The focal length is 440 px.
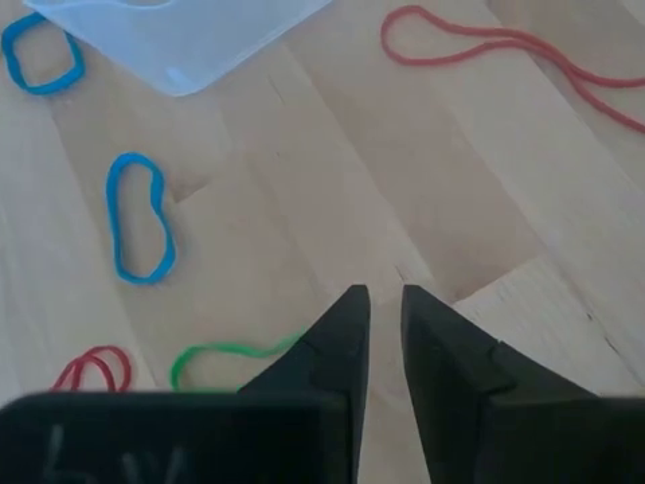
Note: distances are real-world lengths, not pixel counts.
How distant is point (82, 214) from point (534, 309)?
23.3 cm

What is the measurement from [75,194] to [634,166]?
0.28 m

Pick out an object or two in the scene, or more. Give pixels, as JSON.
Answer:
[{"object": "rubber bands", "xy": [139, 218]}]

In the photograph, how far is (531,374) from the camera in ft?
0.21

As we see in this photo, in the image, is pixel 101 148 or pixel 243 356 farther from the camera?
pixel 101 148

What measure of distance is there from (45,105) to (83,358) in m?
0.15

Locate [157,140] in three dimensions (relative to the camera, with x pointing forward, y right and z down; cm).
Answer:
(24.2, -9.0, -5.5)

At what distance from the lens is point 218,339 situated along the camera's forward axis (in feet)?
0.68

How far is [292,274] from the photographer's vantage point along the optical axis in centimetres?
20.6

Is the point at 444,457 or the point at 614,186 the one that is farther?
the point at 614,186

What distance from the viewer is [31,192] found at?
25.6 centimetres

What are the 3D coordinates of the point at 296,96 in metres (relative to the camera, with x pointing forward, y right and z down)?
(0.227, -0.013, -0.076)

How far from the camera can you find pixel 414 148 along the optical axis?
20.5cm

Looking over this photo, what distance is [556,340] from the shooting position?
0.17 metres

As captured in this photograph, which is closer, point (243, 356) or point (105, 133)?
point (243, 356)

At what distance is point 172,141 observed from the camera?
0.24 metres

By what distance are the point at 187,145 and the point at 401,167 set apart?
0.12m

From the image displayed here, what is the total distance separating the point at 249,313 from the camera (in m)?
0.21
